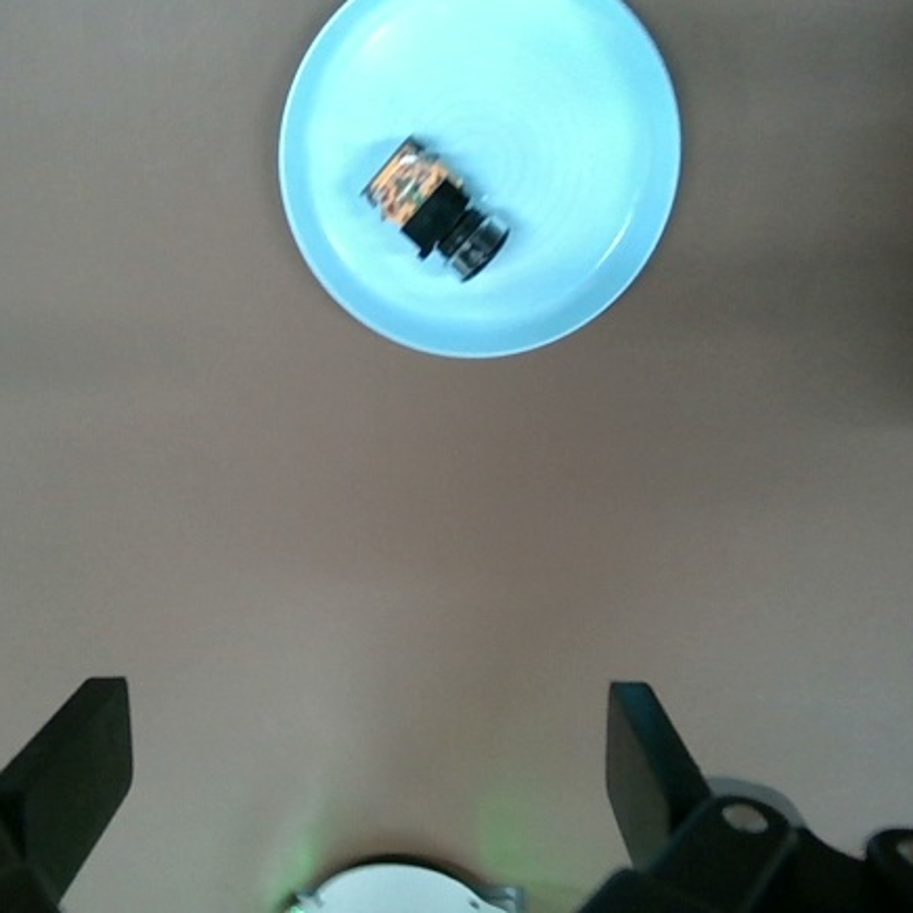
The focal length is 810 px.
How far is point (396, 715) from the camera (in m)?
0.56
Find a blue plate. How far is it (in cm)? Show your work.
Position in the image: (581, 97)
Endpoints: (279, 151), (681, 151)
Size in the image = 681 - 279 = 402 px
Real size ~ 18.6 cm
Depth = focal length * real size / size in the image = 810 * 18.6 / 402 = 37.5 cm
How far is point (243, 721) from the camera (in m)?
0.58
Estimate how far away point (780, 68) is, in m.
0.37
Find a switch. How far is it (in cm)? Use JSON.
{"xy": [434, 212], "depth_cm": 37.5}
